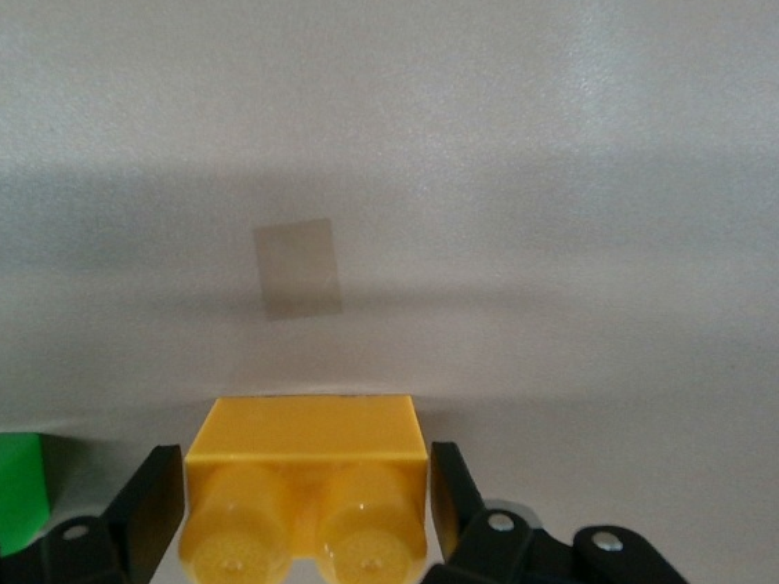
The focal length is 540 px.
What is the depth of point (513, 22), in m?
0.152
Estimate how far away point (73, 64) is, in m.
0.152
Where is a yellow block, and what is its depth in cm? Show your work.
Position in the image: (316, 477)
Edges: (189, 491), (424, 491)
Apparent span = 424 - 189 = 235 px
Actual span ≈ 6.0 cm
Depth = focal length * actual span / apparent span = 540 * 6.0 / 235 = 13.8 cm
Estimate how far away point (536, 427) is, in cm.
17.3
